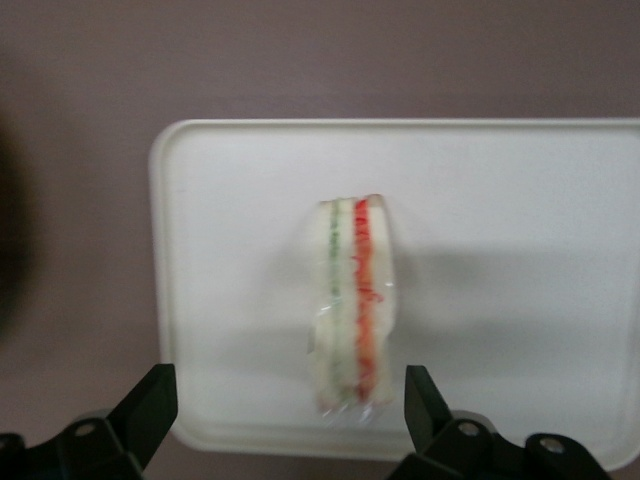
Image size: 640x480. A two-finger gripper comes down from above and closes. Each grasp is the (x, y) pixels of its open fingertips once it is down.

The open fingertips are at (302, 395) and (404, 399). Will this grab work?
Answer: No

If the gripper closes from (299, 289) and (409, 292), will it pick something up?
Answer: Yes

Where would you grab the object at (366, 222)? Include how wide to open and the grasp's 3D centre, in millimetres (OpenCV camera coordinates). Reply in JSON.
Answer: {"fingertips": [[301, 299], [406, 300]], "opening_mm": 74, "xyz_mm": [22, 39, 276]}

